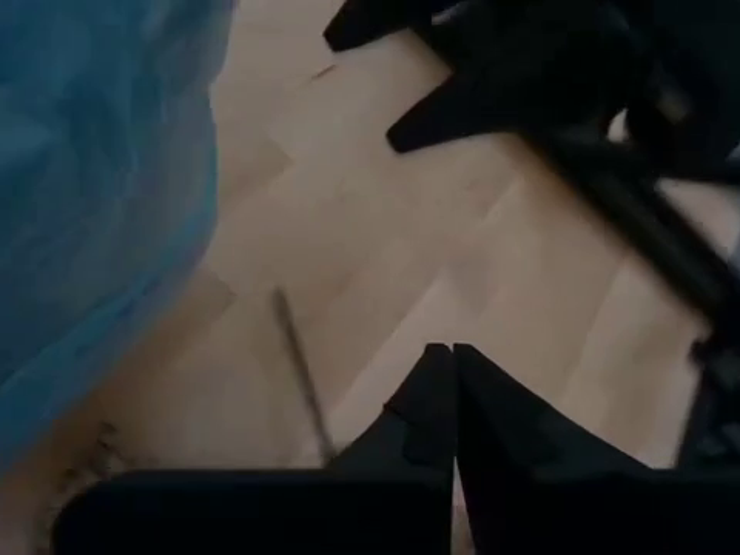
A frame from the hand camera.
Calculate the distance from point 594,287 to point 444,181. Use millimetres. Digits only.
162
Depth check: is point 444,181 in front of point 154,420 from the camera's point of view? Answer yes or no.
no
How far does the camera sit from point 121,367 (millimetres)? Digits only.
274
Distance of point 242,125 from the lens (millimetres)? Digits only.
357
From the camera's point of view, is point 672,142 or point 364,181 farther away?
point 364,181
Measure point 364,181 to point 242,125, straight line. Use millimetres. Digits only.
93
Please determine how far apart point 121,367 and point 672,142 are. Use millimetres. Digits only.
276
